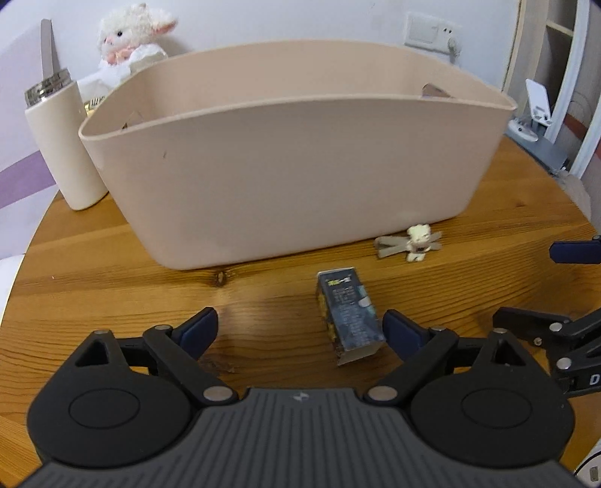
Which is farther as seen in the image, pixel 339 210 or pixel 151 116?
pixel 151 116

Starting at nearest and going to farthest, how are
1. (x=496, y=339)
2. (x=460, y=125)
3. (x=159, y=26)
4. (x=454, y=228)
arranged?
(x=496, y=339) → (x=460, y=125) → (x=454, y=228) → (x=159, y=26)

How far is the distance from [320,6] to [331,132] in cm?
52.9

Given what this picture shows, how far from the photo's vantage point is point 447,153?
0.488ft

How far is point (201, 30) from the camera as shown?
0.410 m

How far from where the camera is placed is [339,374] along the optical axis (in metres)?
0.147

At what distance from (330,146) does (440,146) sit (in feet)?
0.231

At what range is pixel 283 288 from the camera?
186mm

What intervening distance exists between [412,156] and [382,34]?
0.553 metres

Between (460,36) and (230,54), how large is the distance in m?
0.640

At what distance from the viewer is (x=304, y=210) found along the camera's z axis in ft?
0.520

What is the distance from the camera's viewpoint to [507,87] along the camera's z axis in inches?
23.09

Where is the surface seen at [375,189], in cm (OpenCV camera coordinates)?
(4.4, -3.3, 16.0)

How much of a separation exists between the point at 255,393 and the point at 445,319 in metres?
0.153

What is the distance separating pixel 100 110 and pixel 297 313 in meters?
0.189

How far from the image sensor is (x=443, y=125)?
129 millimetres

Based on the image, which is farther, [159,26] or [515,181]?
[159,26]

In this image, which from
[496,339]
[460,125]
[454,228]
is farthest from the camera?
[454,228]

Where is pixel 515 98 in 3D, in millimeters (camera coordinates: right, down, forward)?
(698, -475, 612)

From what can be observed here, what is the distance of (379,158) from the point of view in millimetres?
140

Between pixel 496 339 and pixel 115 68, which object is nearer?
pixel 496 339

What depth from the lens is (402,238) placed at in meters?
0.193

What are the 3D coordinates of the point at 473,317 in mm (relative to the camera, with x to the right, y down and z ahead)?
(122, 51, 167)
